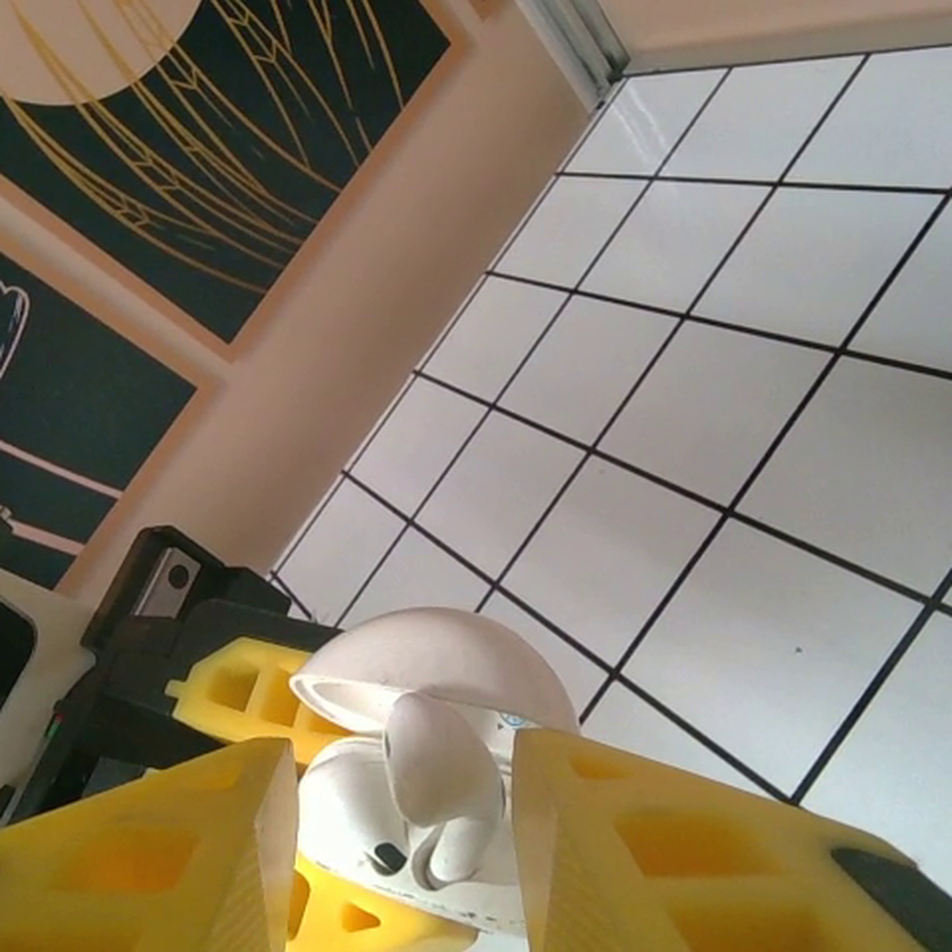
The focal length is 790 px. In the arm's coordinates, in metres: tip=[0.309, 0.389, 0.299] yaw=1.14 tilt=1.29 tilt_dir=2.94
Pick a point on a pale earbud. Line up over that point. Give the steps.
Pale earbud: pixel (439, 768)
Spot straight below the gripper: (439, 791)
Error right in the picture ≈ 0.000 m
Error up in the picture ≈ 0.003 m
Picture right, in the arm's axes = (cos(yaw), sin(yaw)) = (cos(1.14), sin(1.14)) = (0.418, 0.909)
Picture up, in the arm's axes = (-sin(yaw), cos(yaw)) = (-0.909, 0.418)
Move = error right * picture right + error up * picture up = 0.000 * (0.418, 0.909) + 0.003 * (-0.909, 0.418) = (-0.003, 0.001) m
Target = tip + move = (0.309, 0.389) + (-0.003, 0.001) = (0.306, 0.390) m
Length of the move = sqrt((-0.003)^2 + 0.001^2) = 0.003 m
Lined up to begin with (within 0.02 m)? 0.003 < 0.02, so yes
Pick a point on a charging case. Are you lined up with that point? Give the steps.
Charging case: pixel (453, 655)
Spot straight below the gripper: (439, 791)
Error right in the picture ≈ 0.004 m
Error up in the picture ≈ 0.017 m
Picture right, in the arm's axes = (cos(yaw), sin(yaw)) = (cos(1.14), sin(1.14)) = (0.418, 0.909)
Picture up, in the arm's axes = (-sin(yaw), cos(yaw)) = (-0.909, 0.418)
Move = error right * picture right + error up * picture up = 0.004 * (0.418, 0.909) + 0.017 * (-0.909, 0.418) = (-0.014, 0.011) m
Target = tip + move = (0.309, 0.389) + (-0.014, 0.011) = (0.295, 0.400) m
Length of the move = sqrt((-0.014)^2 + 0.011^2) = 0.018 m
Lined up (within 0.02 m)? 0.018 < 0.02, so yes
